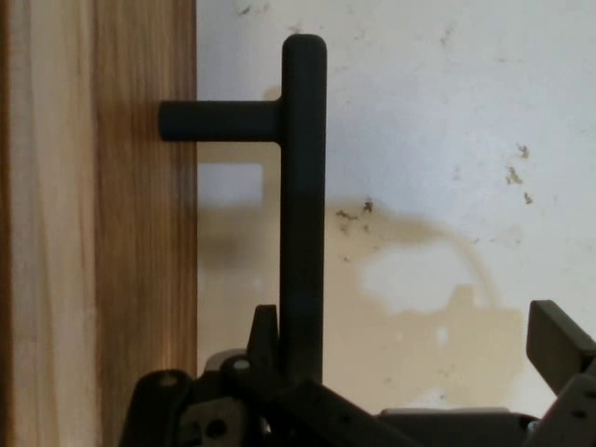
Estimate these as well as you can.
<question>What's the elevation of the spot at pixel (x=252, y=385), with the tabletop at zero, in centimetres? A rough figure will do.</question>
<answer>Roughly 14cm.</answer>
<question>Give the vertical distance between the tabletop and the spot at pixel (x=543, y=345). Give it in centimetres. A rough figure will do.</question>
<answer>Roughly 9cm.</answer>
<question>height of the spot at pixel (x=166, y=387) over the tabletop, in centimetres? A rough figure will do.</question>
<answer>Roughly 14cm.</answer>
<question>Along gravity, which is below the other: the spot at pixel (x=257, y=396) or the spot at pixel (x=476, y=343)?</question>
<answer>The spot at pixel (x=476, y=343).</answer>
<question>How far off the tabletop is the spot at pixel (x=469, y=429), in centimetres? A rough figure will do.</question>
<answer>Roughly 14cm.</answer>
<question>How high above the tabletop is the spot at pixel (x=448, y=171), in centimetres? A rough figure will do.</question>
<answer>Roughly 0cm.</answer>
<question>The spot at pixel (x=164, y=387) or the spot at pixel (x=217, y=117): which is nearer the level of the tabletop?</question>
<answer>The spot at pixel (x=217, y=117).</answer>
